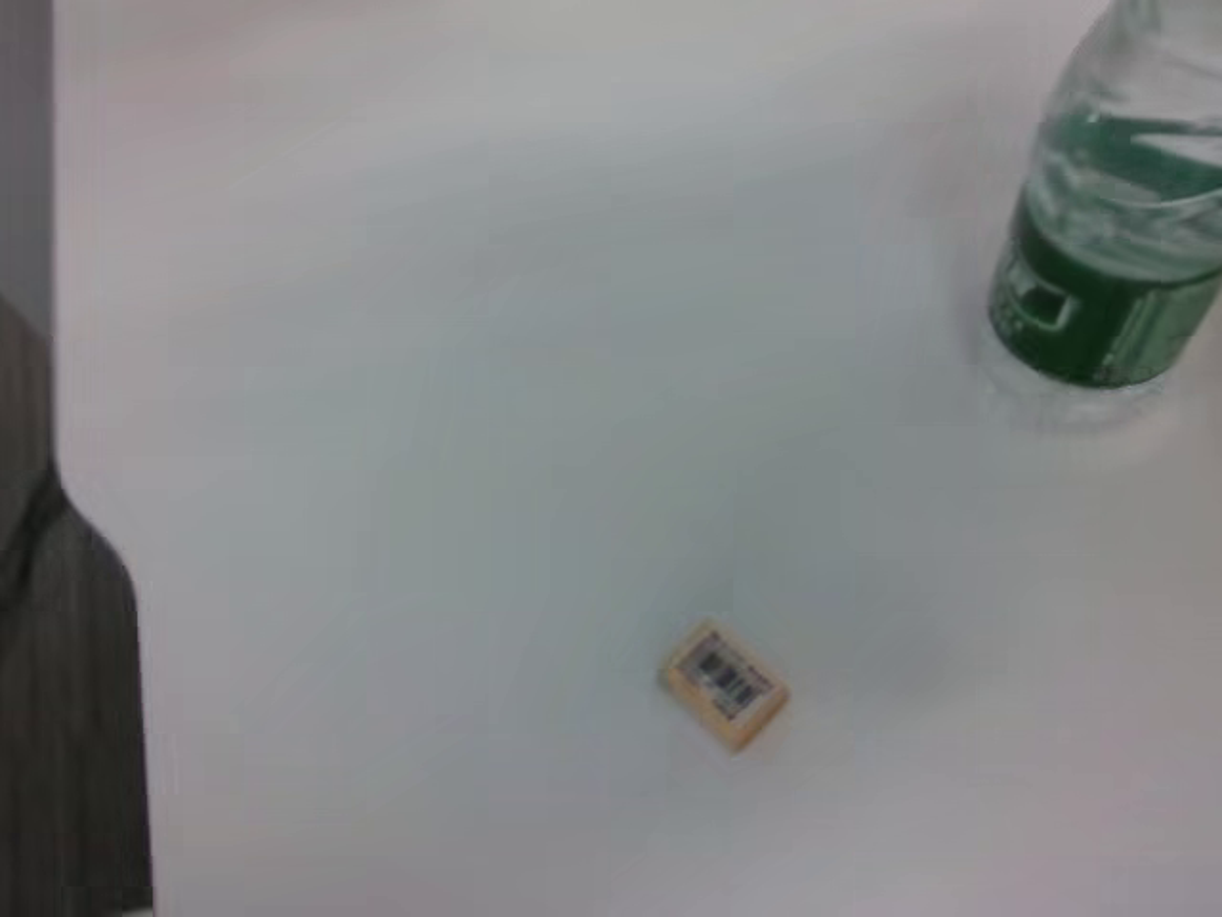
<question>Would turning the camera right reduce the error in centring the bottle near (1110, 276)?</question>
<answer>Yes</answer>
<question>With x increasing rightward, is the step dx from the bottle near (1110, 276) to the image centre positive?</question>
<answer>No</answer>
